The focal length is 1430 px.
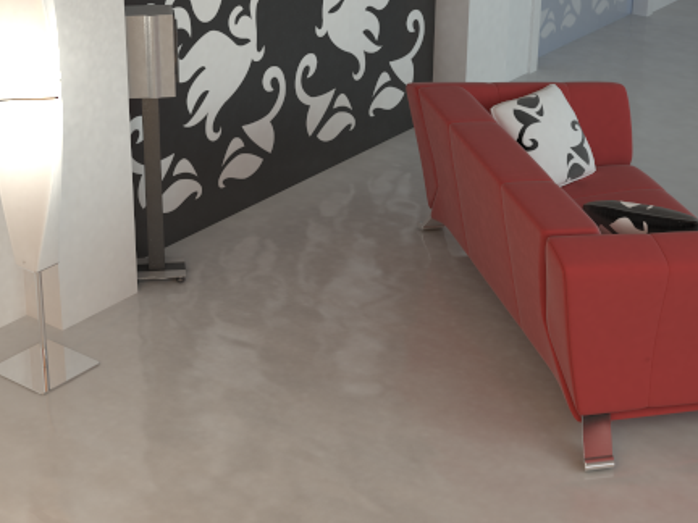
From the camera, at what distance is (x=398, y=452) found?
4676 mm

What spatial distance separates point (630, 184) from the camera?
225 inches

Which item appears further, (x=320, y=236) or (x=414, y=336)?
(x=320, y=236)

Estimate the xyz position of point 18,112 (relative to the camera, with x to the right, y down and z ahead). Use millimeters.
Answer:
(-1068, -483, 4587)

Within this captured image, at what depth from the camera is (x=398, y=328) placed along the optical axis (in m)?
5.43

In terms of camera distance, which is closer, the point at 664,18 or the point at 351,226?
the point at 351,226

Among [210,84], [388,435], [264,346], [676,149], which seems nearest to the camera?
[388,435]

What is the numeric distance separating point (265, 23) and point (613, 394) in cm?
245

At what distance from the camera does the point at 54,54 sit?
454cm

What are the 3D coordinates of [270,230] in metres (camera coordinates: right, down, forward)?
(-0.34, -0.14, 6.22)

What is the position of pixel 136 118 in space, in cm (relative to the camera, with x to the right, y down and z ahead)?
(-85, -57, 568)

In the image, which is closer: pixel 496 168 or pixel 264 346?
pixel 496 168

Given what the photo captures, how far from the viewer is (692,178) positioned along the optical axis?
6.82 meters

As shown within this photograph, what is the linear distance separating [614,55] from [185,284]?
12.6ft

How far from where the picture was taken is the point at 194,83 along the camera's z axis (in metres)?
5.90

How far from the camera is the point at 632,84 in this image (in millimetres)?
8072

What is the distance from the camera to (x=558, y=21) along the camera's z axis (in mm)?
8586

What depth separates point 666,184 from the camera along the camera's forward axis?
675cm

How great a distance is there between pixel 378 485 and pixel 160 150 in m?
1.96

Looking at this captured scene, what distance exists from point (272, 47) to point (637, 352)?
2.43m

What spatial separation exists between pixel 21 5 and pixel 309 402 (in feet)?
5.39

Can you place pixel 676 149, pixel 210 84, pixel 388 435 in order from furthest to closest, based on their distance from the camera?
pixel 676 149, pixel 210 84, pixel 388 435

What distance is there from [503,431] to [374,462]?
472 mm
